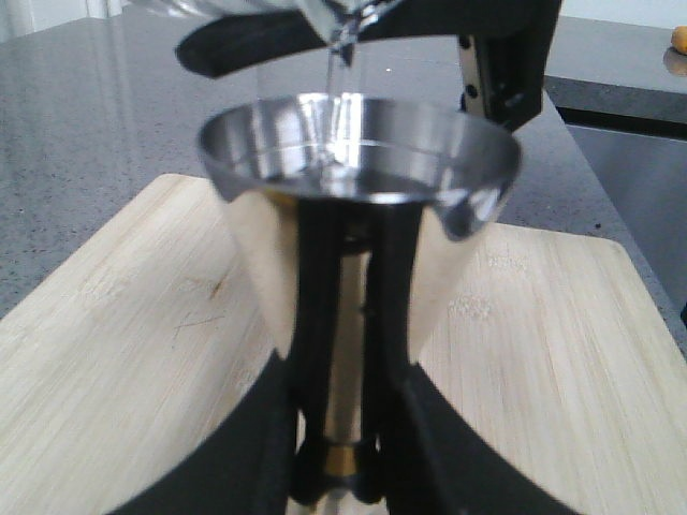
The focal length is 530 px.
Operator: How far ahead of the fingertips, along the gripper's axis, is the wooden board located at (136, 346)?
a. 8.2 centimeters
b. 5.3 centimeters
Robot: a. 8.2 centimeters
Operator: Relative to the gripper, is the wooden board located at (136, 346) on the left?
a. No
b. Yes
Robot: b. Yes
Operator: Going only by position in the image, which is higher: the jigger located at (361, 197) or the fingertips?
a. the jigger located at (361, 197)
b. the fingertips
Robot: a. the jigger located at (361, 197)
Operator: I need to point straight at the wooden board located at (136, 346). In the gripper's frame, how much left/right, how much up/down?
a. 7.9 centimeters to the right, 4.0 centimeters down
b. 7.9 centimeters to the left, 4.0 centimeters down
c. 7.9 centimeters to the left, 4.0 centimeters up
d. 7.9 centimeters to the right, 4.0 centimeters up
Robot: b. 7.9 centimeters to the left, 4.0 centimeters down
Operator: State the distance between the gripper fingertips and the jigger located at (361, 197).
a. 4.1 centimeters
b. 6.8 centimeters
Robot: b. 6.8 centimeters
